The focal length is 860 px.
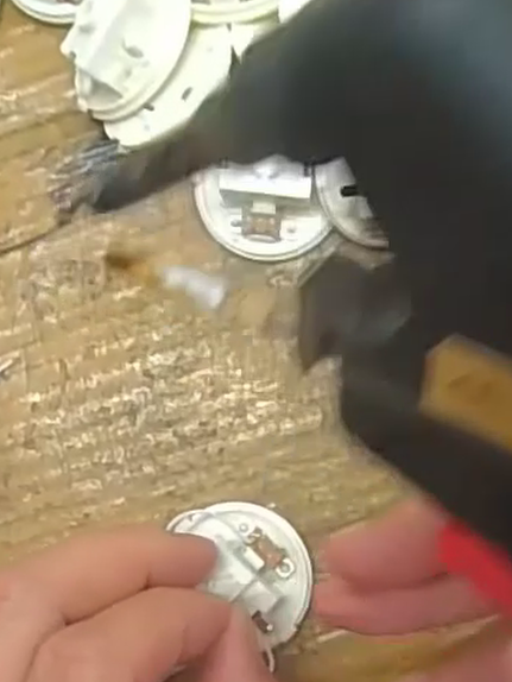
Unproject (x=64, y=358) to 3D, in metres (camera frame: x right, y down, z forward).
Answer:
(-0.053, 0.005, 0.236)

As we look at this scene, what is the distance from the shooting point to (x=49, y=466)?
0.232 m

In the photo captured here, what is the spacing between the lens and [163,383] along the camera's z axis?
232 mm

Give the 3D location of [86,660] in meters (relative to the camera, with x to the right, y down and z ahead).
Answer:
(-0.031, 0.058, 0.150)

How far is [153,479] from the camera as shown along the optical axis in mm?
229

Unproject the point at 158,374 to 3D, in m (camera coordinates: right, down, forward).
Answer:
(-0.026, 0.010, 0.232)

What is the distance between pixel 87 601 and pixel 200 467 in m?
0.065

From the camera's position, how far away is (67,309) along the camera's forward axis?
23.8cm

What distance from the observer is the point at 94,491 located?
0.230 metres

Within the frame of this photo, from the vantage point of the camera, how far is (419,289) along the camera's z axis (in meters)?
0.115

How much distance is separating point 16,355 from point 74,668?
109 mm

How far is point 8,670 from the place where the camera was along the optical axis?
154mm

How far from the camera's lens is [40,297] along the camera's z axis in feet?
0.782

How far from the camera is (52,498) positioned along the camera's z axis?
23.1 cm

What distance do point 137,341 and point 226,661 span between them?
9.0 cm
